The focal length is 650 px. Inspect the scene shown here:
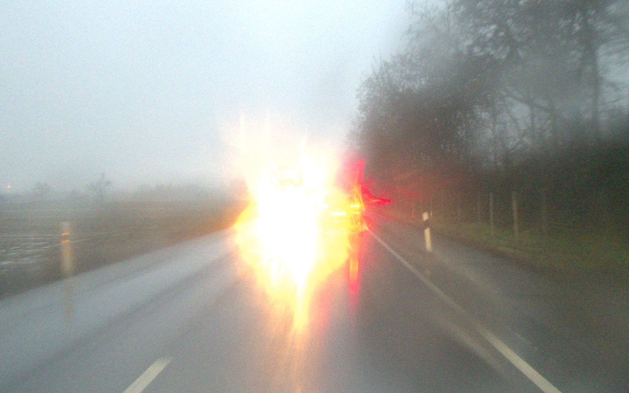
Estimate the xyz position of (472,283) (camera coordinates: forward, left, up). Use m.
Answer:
(11.93, -2.93, -1.53)

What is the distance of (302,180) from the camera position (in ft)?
189

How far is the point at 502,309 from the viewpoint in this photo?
9.07 m

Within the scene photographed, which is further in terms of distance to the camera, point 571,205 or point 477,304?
point 571,205

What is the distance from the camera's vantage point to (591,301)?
10522 millimetres

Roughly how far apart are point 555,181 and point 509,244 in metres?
3.37

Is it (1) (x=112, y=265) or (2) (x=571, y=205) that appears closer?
(1) (x=112, y=265)

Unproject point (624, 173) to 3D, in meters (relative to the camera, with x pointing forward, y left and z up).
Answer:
(16.39, -7.96, 0.57)

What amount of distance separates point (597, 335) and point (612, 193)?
407 inches

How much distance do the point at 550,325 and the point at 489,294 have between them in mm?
1782

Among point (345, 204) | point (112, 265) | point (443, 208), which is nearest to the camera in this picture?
point (112, 265)

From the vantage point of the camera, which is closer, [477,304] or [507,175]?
[477,304]

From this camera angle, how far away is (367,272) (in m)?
22.6

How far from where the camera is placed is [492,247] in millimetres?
20912

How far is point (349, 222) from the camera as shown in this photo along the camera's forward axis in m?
22.7

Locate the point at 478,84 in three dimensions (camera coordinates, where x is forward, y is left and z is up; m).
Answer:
(21.59, -5.50, 3.59)

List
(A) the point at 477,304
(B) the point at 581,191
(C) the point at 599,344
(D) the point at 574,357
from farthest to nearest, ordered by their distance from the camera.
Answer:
(B) the point at 581,191, (A) the point at 477,304, (C) the point at 599,344, (D) the point at 574,357

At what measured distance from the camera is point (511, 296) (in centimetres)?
1080

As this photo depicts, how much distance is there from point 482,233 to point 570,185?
602cm

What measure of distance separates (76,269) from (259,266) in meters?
4.19

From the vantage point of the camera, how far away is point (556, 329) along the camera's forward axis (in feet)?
25.9

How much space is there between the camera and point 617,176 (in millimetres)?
16946

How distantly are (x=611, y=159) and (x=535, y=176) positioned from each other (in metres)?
5.99
